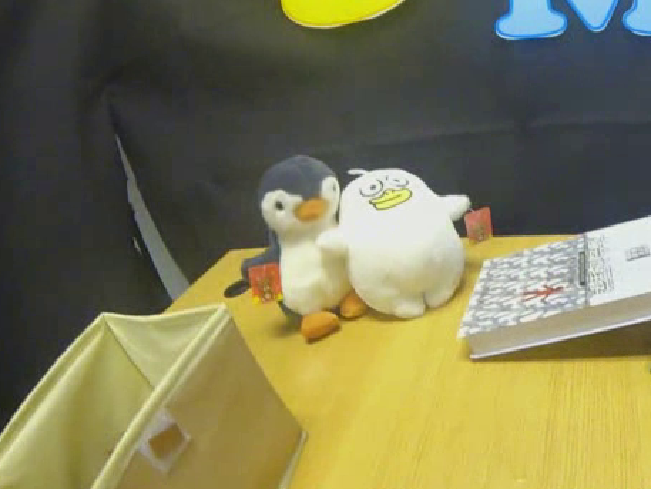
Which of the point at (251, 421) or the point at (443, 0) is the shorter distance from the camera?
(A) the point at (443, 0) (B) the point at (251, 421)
(B) the point at (251, 421)
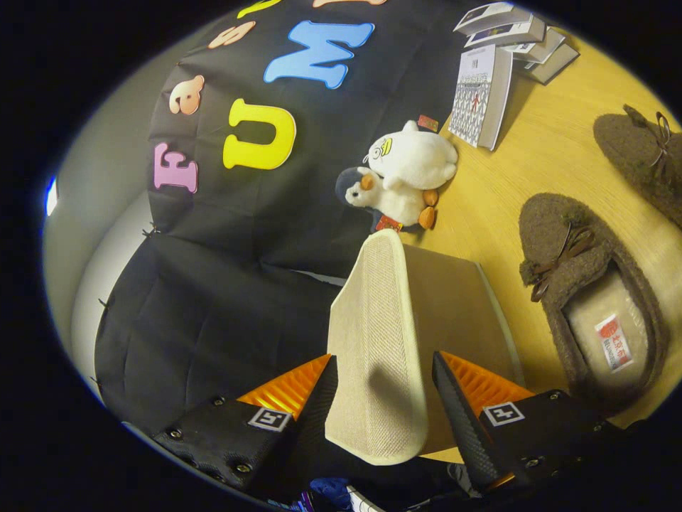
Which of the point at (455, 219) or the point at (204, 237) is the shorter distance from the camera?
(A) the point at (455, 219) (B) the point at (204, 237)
(A) the point at (455, 219)
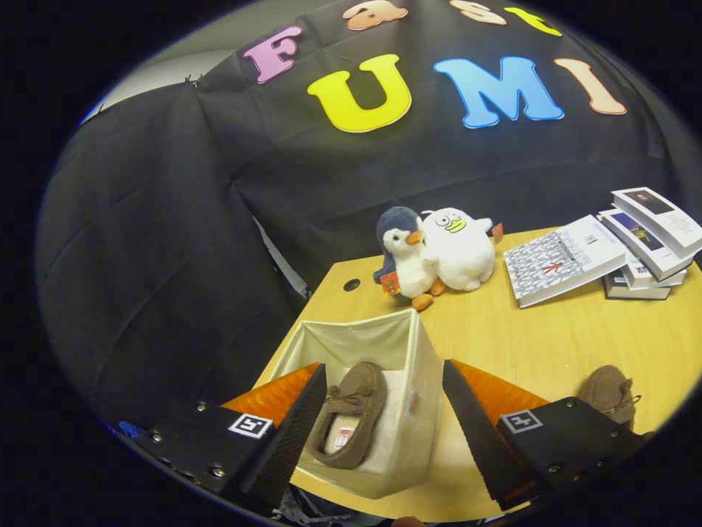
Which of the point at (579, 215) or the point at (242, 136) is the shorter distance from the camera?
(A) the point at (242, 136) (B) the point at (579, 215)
(B) the point at (579, 215)
